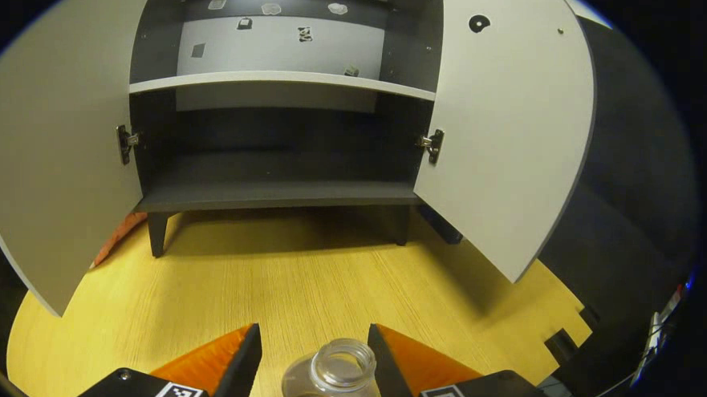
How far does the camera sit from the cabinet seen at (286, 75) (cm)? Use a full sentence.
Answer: In this image, the depth of the cabinet seen at (286, 75) is roughly 28.2cm.
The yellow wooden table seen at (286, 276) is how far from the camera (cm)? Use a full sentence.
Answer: Looking through the camera, the yellow wooden table seen at (286, 276) is about 34.6cm away.
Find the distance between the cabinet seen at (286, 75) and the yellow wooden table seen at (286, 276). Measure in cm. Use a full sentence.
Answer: Between the cabinet seen at (286, 75) and the yellow wooden table seen at (286, 276), the distance is 31.3cm.
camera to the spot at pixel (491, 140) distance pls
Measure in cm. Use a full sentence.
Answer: The distance from the camera to the spot at pixel (491, 140) is 26.3cm.
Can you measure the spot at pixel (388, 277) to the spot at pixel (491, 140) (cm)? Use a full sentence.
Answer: The distance of the spot at pixel (388, 277) from the spot at pixel (491, 140) is about 26.7cm.
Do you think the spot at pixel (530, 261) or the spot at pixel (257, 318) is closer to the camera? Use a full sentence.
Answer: Between the spot at pixel (530, 261) and the spot at pixel (257, 318), the one that comes first in depth is the spot at pixel (530, 261).
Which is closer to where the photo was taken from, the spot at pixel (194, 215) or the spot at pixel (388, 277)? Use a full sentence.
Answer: Checking the spot at pixel (194, 215) against the spot at pixel (388, 277), the one with less depth is the spot at pixel (388, 277).
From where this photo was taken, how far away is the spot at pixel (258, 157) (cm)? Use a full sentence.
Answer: The z-distance from the camera to the spot at pixel (258, 157) is 46.5cm.
